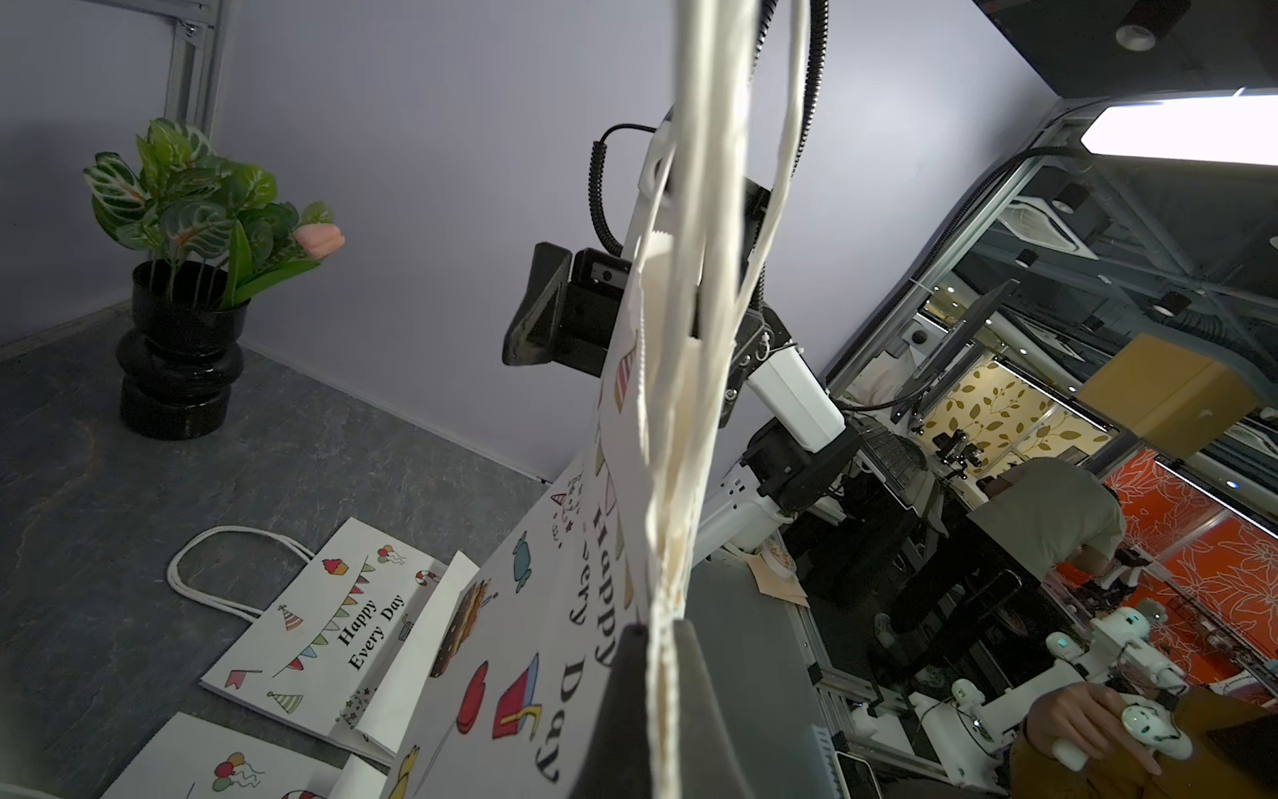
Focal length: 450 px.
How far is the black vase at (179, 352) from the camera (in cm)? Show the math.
Real size: about 19.7 cm
Endpoints: (172, 439), (188, 261)
Size in the image = sqrt((188 - 172)^2 + (439 - 261)^2) = 179 px
Distance = focal length * real size / size in the image = 450 * 19.7 / 179 = 49.5 cm
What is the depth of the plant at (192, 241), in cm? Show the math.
Real size: about 14.9 cm
Endpoints: (165, 289), (239, 163)
Size in the image = sqrt((239 - 165)^2 + (289 - 163)^2) = 146 px
Distance = focal length * real size / size in the image = 450 * 14.9 / 146 = 45.9 cm
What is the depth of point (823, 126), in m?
0.65
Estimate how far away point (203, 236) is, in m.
0.47
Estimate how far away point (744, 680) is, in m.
0.76
